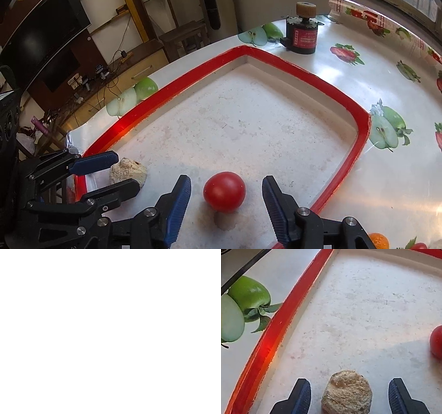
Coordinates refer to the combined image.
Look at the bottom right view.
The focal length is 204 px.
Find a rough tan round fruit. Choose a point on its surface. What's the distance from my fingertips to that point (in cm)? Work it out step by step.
Where the fingertips would meet: pixel (348, 384), depth: about 13.1 cm
Rough tan round fruit: pixel (347, 401), depth: about 12.1 cm
Forward = object depth - fingertip depth = 12.1 - 13.1 = -1.0 cm
Right of the fingertips: about -0.1 cm
Down from the fingertips: about 0.9 cm
Total distance = sqrt(forward^2 + right^2 + down^2) = sqrt((-1.0)^2 + (-0.1)^2 + 0.9^2) = 1.3 cm
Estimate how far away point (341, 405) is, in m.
0.119
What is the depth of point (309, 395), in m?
0.116
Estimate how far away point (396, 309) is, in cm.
21.1
